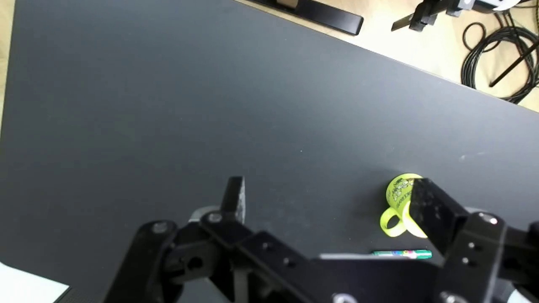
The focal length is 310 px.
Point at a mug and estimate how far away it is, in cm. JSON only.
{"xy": [399, 188], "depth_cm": 56.2}
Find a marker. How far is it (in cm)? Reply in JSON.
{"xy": [420, 253], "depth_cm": 63.0}
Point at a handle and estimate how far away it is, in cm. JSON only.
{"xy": [393, 232], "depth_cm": 54.5}
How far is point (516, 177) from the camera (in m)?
0.597
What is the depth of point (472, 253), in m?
0.089
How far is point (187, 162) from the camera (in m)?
0.608
